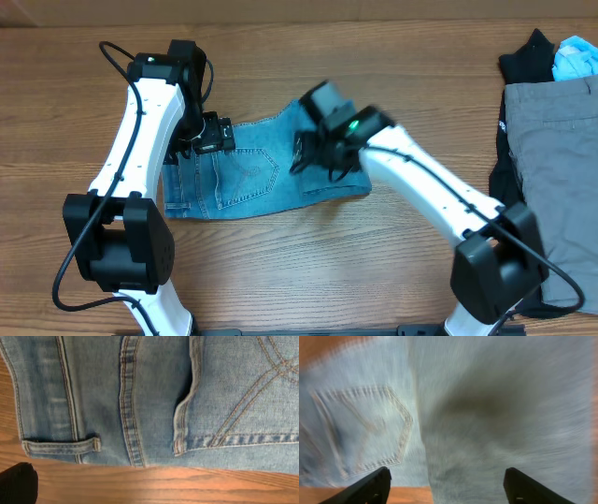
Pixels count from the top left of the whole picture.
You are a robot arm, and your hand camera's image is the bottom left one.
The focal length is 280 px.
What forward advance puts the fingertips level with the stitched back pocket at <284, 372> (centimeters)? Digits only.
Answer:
12
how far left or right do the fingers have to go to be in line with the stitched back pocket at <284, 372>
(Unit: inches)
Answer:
right 3
